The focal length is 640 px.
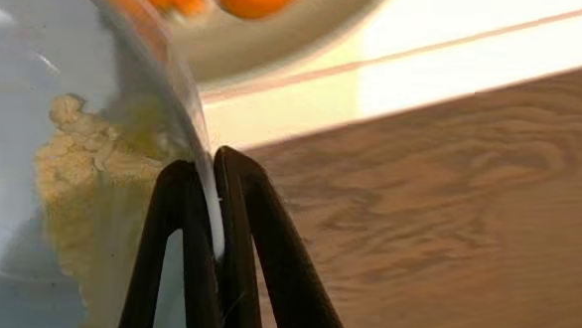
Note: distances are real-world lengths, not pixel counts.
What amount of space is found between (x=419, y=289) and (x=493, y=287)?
9.2 cm

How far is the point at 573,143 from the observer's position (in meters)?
0.777

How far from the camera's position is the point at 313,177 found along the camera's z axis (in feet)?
2.266

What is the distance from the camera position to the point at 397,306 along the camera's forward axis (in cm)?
75.1

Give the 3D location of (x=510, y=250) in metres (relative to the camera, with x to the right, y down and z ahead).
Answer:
(0.245, 0.101, 0.787)

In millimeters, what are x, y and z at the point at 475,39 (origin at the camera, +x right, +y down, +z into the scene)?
(85, -59, 330)

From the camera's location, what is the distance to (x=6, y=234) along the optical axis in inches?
6.23

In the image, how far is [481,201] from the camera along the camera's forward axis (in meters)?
0.764

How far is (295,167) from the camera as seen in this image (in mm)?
682

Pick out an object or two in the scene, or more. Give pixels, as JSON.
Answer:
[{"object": "larger plate", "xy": [306, 17]}]

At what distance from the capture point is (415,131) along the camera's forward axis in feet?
2.370

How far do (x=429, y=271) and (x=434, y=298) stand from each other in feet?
0.110

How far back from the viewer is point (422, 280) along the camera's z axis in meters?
0.756
